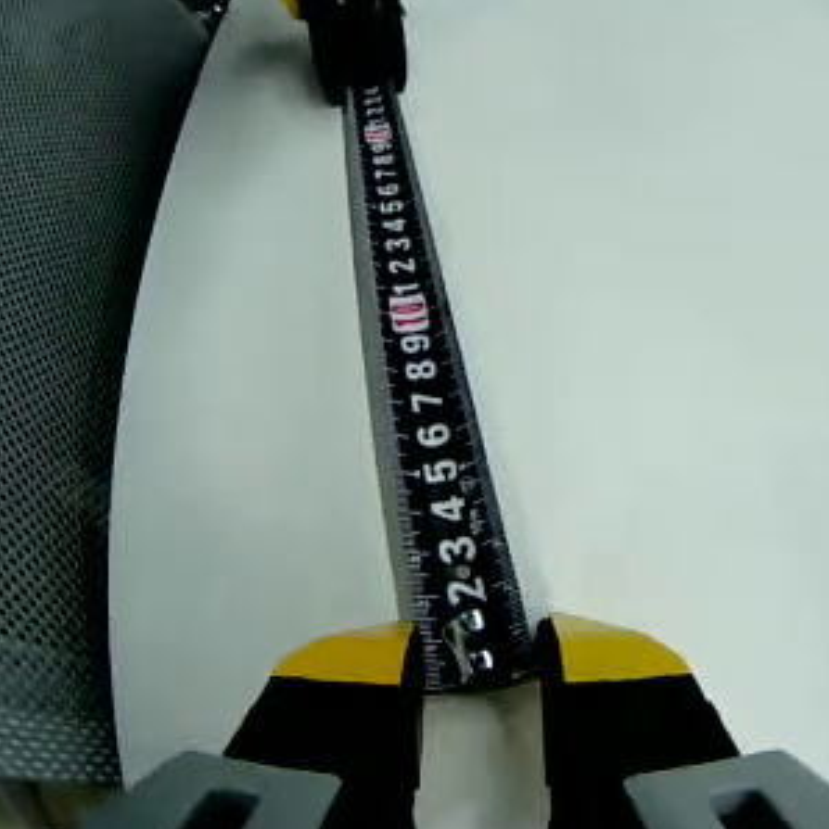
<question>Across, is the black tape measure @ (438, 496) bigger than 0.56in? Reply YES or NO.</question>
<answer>YES</answer>
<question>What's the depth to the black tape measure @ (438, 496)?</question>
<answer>137mm</answer>
